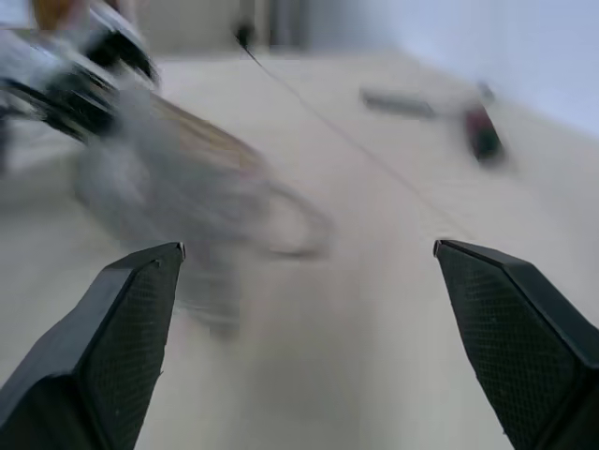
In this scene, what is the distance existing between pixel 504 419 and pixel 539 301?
0.025 meters

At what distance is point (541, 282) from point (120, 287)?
3.14 inches

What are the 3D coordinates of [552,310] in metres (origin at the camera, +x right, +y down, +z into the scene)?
(0.045, 0.015, 0.063)

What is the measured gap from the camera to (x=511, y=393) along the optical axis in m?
0.070

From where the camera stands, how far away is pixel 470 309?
3.38 inches

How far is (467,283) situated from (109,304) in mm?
77

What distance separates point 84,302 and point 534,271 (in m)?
0.086

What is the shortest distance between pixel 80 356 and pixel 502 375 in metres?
0.076

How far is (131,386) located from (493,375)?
72 millimetres

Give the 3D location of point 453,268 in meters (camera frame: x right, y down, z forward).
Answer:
(0.041, 0.011, 0.095)

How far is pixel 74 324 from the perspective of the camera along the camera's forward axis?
0.202 ft

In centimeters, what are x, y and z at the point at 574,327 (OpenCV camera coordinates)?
(4.6, 1.7, 6.0)

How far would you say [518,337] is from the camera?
0.223 ft

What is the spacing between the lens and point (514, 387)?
0.069m

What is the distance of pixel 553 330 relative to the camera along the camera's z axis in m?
0.060

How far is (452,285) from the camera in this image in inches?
3.77

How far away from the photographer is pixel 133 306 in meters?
0.071

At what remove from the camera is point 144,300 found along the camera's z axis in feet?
0.250
